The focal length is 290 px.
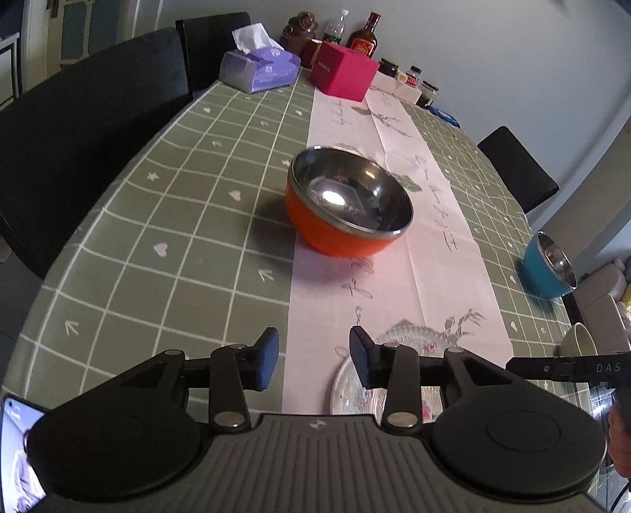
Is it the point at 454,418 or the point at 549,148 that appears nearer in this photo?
the point at 454,418

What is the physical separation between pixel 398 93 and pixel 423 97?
0.361ft

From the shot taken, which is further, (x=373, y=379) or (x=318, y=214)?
(x=318, y=214)

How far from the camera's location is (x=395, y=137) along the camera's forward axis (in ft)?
1.954

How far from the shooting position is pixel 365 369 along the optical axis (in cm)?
10.2

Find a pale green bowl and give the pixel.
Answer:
[577,341]

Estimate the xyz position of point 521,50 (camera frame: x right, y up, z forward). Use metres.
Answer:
(0.817, 0.850, 0.719)

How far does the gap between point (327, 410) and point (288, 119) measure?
45.8 cm

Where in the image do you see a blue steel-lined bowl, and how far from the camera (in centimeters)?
(551, 264), 37.3 centimeters

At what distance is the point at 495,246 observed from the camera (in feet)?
1.529

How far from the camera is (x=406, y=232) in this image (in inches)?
15.02

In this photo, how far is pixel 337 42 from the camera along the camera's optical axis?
781mm

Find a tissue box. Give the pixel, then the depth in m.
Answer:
[258,69], 0.469 m

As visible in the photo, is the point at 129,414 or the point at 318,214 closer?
the point at 129,414

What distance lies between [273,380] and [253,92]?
1.726ft

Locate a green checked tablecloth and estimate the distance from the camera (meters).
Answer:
(178,237), 0.254 meters

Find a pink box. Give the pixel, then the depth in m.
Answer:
[343,72], 0.595 m

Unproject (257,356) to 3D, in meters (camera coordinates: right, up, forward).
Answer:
(-0.021, -0.034, 0.102)

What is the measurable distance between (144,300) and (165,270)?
0.034 meters

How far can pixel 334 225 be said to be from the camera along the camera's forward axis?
0.783 feet

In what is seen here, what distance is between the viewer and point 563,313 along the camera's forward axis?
43.8cm

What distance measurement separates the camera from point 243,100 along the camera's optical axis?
46.7 cm
